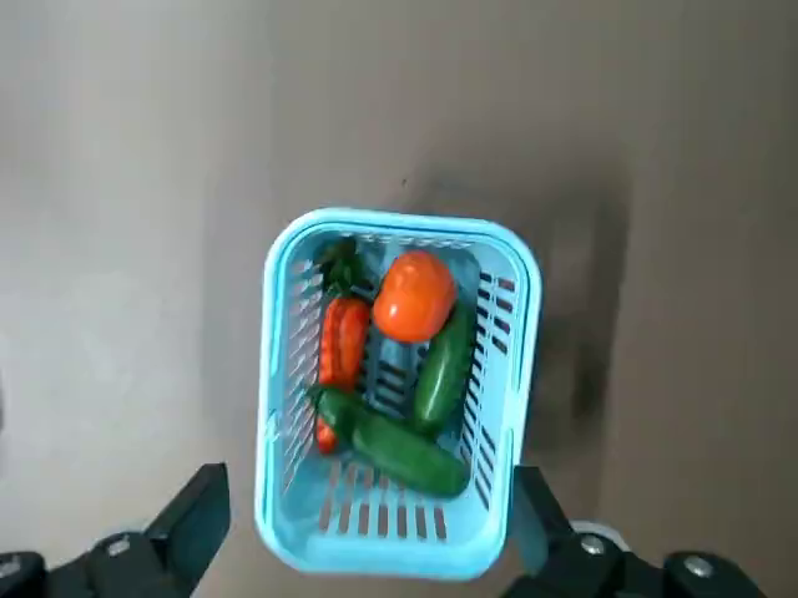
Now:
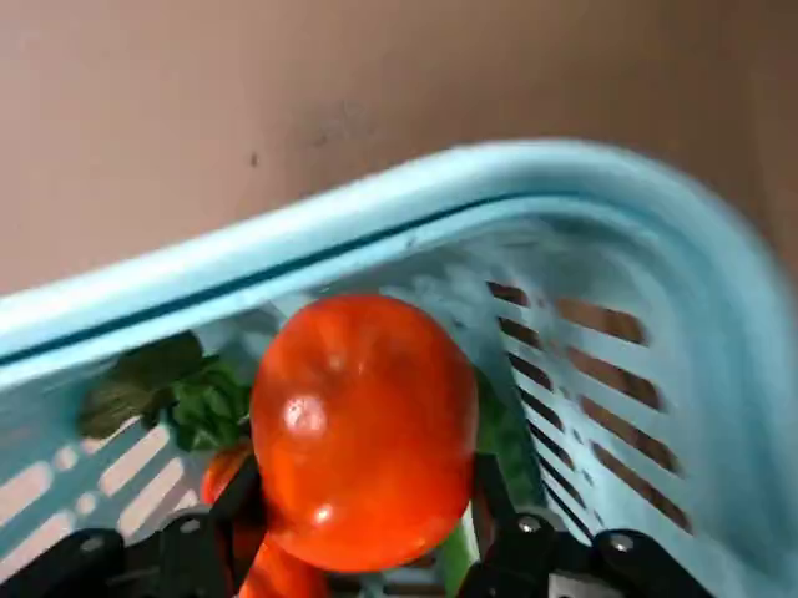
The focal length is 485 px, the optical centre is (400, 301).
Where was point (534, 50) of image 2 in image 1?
[540, 183]
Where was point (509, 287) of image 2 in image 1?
[486, 273]
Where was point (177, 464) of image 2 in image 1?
[320, 294]
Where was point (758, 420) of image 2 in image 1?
[527, 312]
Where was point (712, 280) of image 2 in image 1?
[527, 272]
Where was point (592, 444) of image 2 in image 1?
[492, 335]
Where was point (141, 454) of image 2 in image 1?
[316, 280]
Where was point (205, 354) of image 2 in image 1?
[355, 251]
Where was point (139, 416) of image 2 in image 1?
[319, 265]
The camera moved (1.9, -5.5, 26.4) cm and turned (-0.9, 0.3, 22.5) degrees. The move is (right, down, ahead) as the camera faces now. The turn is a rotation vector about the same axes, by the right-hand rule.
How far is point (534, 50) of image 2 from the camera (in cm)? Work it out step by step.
In image 1: (540, 183)
Lens distortion: small
Without the rotation = (540, 183) rotated by (0.9, -0.3, -22.5) degrees = (481, 131)
Parallax in y = 131 - 50 = 81 px
Pixels from centre = 131 - 301 = -170 px
Depth = (focal length * move down - pixels from centre * move ahead) / parallax = (485 * (-5.5) - (-170) * 26.4) / 81 = (-2667.5 - (-4488)) / 81 = 1820.5 / 81 = 22.5 cm
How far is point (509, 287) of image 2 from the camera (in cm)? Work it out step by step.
In image 1: (486, 273)
Lens distortion: small
Without the rotation = (486, 273) rotated by (0.9, -0.3, -22.5) degrees = (465, 235)
Parallax in y = 235 - 287 = -52 px
Pixels from centre = 235 - 301 = -66 px
Depth = (focal length * move down - pixels from centre * move ahead) / parallax = (485 * (-5.5) - (-66) * 26.4) / (-52) = (-2667.5 - (-1742.4)) / (-52) = -925.1 / (-52) = 17.8 cm
